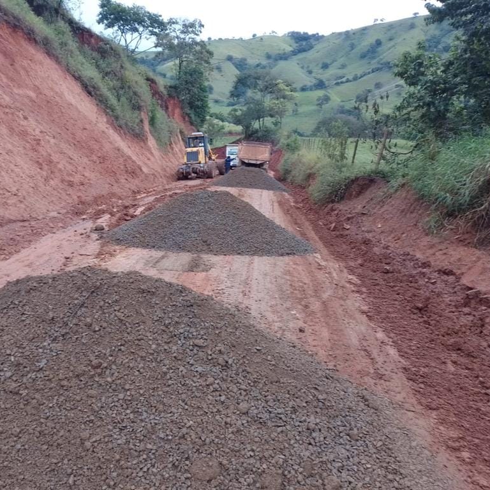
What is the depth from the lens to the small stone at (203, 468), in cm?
256.2
